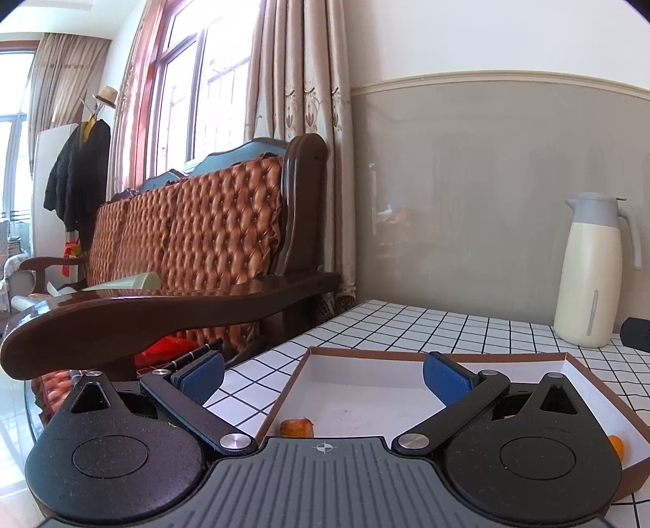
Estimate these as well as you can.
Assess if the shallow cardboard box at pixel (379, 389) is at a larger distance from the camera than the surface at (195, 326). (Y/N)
N
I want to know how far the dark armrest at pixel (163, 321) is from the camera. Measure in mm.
344
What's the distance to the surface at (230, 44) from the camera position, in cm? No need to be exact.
111
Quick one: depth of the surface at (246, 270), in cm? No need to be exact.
66
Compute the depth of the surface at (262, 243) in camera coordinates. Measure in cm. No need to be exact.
65
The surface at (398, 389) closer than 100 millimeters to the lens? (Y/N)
N
